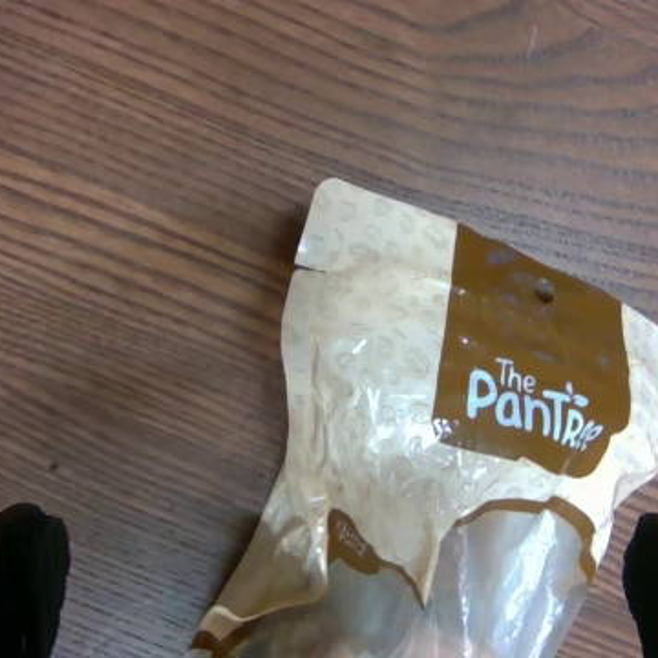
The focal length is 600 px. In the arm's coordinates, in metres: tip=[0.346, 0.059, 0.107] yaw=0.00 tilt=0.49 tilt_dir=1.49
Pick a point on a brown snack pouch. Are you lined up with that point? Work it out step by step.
Brown snack pouch: at (490, 390)
Going straight down, the gripper lands at: (325, 463)
Gap right in the image ≈ 0.043 m
Gap up in the image ≈ 0.021 m
Image right, in the arm's axes = (cos(yaw), sin(yaw)) = (cos(0.00), sin(0.00)) = (1.000, 0.000)
Image up, in the arm's axes = (-sin(yaw), cos(yaw)) = (0.000, 1.000)
Move = gap right × image right + gap up × image up = 0.043 × (1.000, 0.000) + 0.021 × (0.000, 1.000) = (0.043, 0.021) m
Target = tip + move = (0.346, 0.059) + (0.043, 0.021) = (0.389, 0.080) m
Length of the move = √(0.043² + 0.021²) = 0.048 m
Lined up (within 0.02 m)? 0.048 ≥ 0.02, so no
